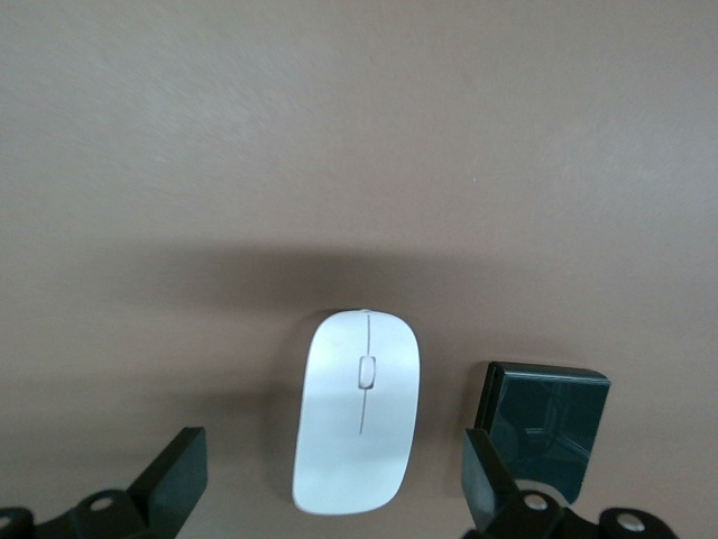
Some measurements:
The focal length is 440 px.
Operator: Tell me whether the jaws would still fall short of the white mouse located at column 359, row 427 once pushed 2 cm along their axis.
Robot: yes
